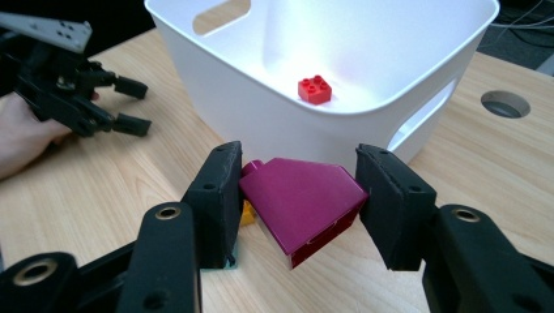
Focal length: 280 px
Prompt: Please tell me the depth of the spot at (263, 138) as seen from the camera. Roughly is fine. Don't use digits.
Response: twenty-two centimetres

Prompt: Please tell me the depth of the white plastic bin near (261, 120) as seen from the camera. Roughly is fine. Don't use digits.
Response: twenty centimetres

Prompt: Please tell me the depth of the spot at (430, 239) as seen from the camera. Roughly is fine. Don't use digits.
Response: seven centimetres

